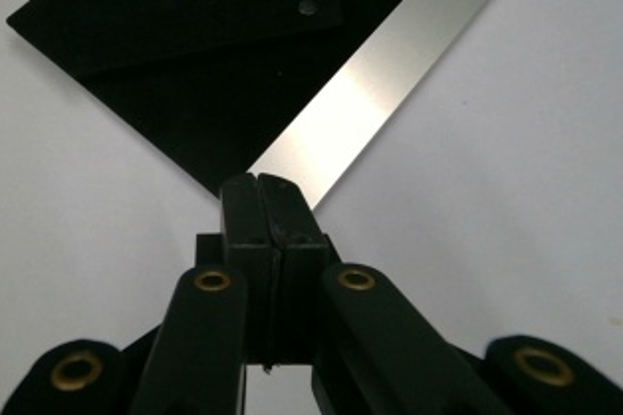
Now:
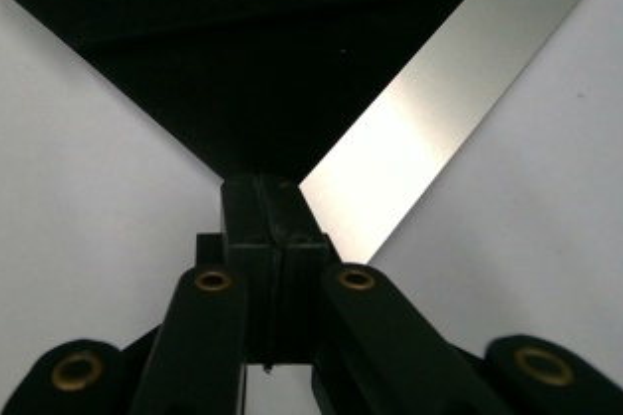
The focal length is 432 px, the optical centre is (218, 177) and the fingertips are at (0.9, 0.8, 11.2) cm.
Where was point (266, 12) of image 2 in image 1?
[221, 46]
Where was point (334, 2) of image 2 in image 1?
[272, 36]
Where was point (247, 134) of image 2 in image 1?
[207, 140]
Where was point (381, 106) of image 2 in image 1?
[308, 113]
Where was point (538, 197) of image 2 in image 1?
[430, 180]
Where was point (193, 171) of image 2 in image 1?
[167, 171]
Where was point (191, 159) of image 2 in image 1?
[165, 160]
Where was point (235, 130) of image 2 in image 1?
[198, 137]
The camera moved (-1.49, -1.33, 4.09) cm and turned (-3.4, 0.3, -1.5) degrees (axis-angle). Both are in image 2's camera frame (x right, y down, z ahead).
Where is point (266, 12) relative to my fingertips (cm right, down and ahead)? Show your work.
Same point in image 1: (221, 46)
Lens distortion: small
Without the rotation = (221, 46) rotated by (3.4, -0.3, 1.5) degrees = (223, 18)
Disparity in x = 223 − 266 = -43 px
Pixels from centre = 223 − 218 = 5 px
Depth = (focal length × move right − pixels from centre × move ahead) / disparity = (432 × (-1.49) − 5 × 4.09) / (-43) = (-643.68 − 20.45) / (-43) = -664.13 / (-43) = 15.4 cm
Right of the camera = (x − centre x) × depth / focal length = (266 − 218) × 15.4 / 432 = 1.7 cm
Down from the camera = (y − centre y) × depth / focal length = (12 − 177) × 15.4 / 432 = -5.9 cm
Offset = (right, down, depth) − fingertips = (1.7, -5.9, 15.4) − (0.9, 0.8, 11.2) = (0.8, -6.7, 4.2) cm
Would the fingertips close on that exact spot? no
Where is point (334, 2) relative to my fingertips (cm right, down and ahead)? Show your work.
Same point in image 1: (272, 36)
Lens distortion: small
Without the rotation = (272, 36) rotated by (3.4, -0.3, 1.5) degrees = (275, 9)
Disparity in x = 275 − 334 = -59 px
Pixels from centre = 275 − 218 = 57 px
Depth = (focal length × move right − pixels from centre × move ahead) / disparity = (432 × (-1.49) − 57 × 4.09) / (-59) = (-643.68 − 233.13) / (-59) = -876.81 / (-59) = 14.9 cm
Right of the camera = (x − centre x) × depth / focal length = (334 − 218) × 14.9 / 432 = 4.0 cm
Down from the camera = (y − centre y) × depth / focal length = (2 − 177) × 14.9 / 432 = -6.0 cm
Offset = (right, down, depth) − fingertips = (4.0, -6.0, 14.9) − (0.9, 0.8, 11.2) = (3.1, -6.8, 3.7) cm
Would the fingertips close on that exact spot? no
